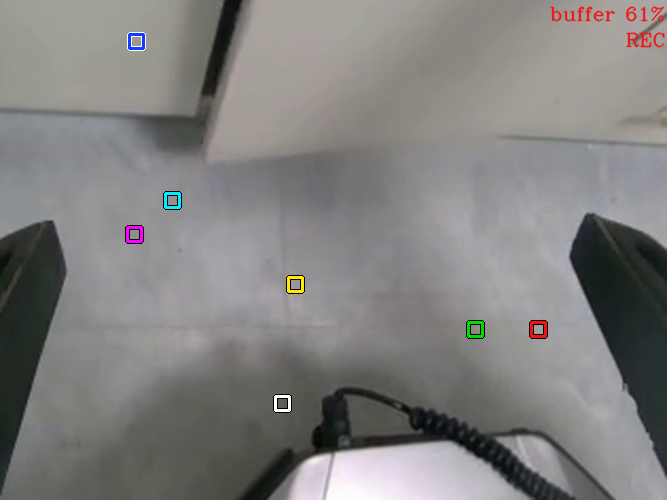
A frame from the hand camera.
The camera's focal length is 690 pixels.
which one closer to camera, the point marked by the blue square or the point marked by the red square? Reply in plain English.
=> The point marked by the blue square is nearer.
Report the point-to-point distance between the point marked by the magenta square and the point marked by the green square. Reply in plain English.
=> About 46.1 cm.
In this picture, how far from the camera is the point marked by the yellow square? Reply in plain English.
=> It's roughly 87.8 cm from the lens.
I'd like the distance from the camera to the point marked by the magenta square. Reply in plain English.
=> 83.4 cm.
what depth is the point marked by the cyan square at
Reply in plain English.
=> The point marked by the cyan square sits about 86.0 cm away.
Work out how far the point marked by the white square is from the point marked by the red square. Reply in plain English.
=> It's about 37.3 cm.
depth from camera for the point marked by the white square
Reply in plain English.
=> It's roughly 82.8 cm from the lens.
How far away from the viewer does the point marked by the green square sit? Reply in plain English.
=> 93.4 cm, roughly.
